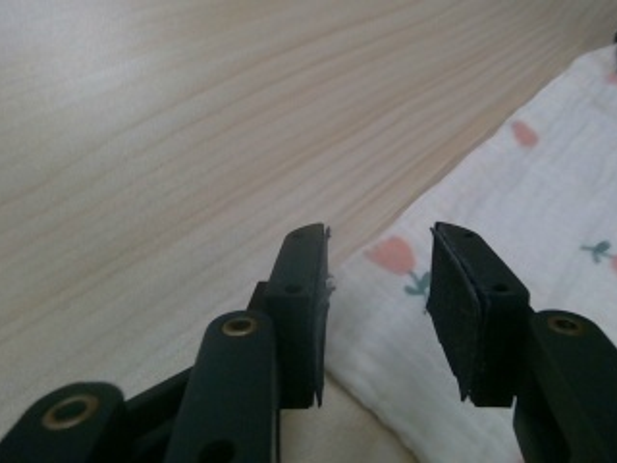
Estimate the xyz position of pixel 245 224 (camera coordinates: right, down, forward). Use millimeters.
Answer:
(-21, -2, 140)

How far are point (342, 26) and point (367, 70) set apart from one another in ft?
0.110

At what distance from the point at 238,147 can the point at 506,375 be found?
0.390ft

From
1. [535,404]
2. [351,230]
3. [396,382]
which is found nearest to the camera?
[535,404]

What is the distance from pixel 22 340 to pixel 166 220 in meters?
0.049

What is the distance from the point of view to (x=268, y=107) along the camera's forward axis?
171mm

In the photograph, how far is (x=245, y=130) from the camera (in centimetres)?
16.2

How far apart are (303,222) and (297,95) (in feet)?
0.209

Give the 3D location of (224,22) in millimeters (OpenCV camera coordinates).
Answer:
(-38, -97, 194)

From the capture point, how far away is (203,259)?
0.431 feet

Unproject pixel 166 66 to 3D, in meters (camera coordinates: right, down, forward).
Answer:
(-0.057, -0.067, 0.172)

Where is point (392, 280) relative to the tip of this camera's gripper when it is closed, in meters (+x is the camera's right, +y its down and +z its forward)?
(0.010, 0.010, 0.028)

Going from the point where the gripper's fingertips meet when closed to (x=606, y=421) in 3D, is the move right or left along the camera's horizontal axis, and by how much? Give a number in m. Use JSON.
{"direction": "right", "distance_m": 0.017}

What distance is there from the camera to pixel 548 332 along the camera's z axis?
0.064 m

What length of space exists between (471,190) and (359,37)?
9.9 cm

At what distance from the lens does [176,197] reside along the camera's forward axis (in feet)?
0.462

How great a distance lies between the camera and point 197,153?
152mm

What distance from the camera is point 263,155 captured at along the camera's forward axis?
6.18 inches

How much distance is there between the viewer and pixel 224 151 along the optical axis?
155mm

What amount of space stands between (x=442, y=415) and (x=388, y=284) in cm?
4.3

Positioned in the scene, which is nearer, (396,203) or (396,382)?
(396,382)

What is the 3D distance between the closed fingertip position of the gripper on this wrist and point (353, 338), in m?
0.030

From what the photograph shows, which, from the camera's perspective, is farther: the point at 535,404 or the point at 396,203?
the point at 396,203

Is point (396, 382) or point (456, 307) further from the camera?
point (396, 382)

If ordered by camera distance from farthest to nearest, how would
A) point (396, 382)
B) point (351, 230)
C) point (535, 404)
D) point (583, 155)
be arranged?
point (583, 155), point (351, 230), point (396, 382), point (535, 404)

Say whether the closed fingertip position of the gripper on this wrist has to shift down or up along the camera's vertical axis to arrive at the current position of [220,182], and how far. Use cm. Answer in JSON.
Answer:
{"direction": "up", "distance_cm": 2.4}

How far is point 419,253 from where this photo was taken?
0.146 meters
